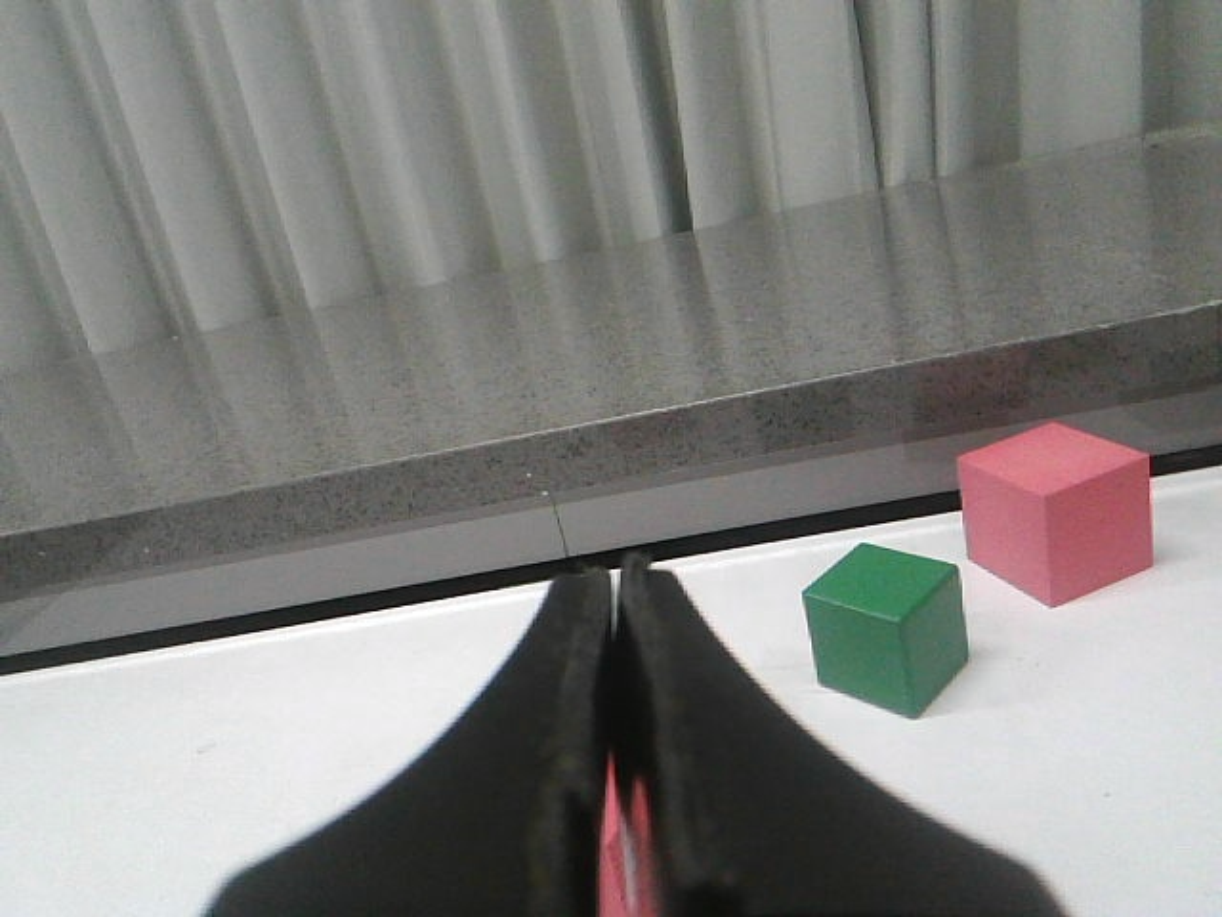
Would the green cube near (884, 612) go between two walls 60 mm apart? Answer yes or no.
no
